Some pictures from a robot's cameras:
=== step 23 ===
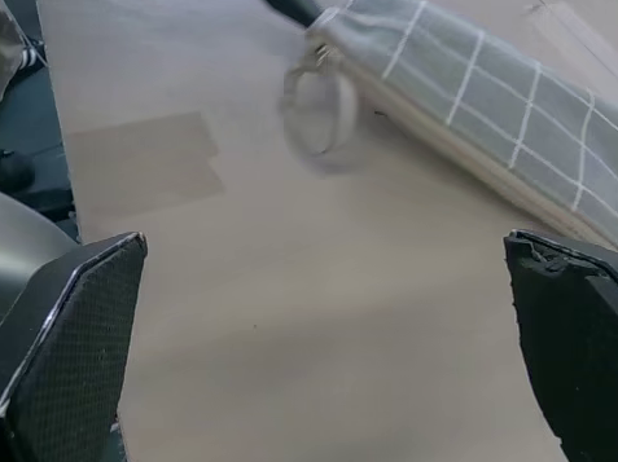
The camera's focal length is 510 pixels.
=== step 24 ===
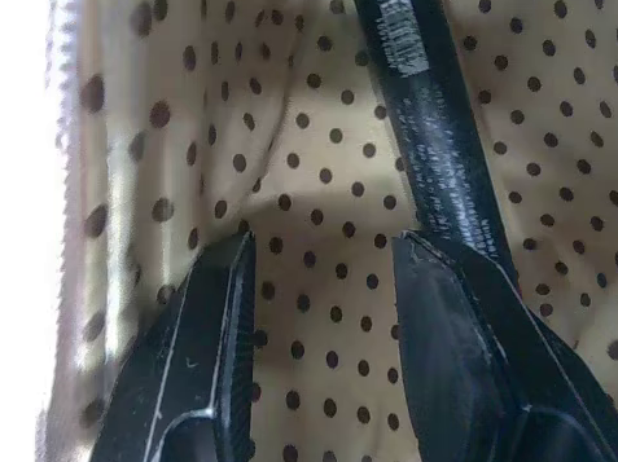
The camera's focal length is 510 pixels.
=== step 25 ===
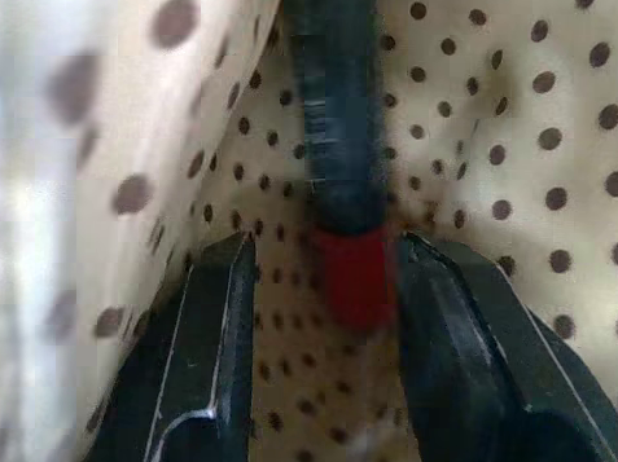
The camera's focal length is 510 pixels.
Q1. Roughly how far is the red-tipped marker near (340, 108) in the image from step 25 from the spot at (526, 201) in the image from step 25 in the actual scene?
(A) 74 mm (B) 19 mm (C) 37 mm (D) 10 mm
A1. C

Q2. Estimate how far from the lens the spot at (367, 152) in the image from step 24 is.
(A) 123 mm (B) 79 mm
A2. A

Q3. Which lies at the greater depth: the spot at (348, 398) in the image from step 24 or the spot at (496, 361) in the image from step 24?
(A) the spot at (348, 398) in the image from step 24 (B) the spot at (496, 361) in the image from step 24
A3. A

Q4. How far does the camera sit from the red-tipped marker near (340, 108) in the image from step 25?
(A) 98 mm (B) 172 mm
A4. A

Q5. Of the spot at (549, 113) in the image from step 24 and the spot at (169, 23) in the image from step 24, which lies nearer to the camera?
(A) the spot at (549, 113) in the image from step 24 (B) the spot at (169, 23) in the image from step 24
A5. B

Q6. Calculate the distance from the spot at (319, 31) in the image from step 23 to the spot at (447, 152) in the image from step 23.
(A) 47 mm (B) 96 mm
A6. B

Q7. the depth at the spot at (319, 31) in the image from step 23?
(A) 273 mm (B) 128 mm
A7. A

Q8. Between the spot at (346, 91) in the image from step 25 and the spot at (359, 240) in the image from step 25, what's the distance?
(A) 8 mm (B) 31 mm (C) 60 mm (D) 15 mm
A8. B

